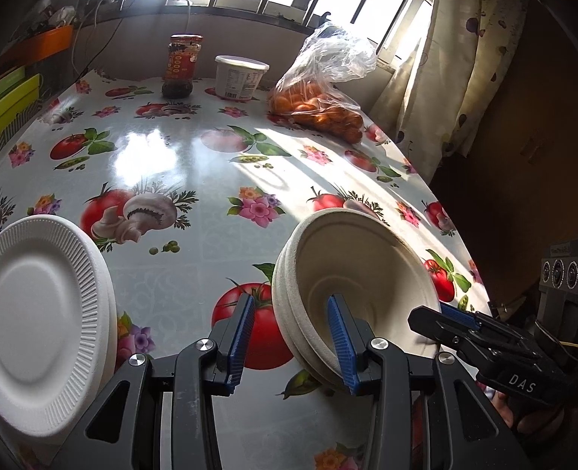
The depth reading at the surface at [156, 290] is 14.5 centimetres.
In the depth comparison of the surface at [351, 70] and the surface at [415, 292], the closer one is the surface at [415, 292].
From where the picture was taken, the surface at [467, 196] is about 78.7 centimetres away.
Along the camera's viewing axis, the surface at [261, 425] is 10.9 centimetres out.
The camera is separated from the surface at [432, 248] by 30.2 centimetres.
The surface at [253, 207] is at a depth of 23.1 centimetres.
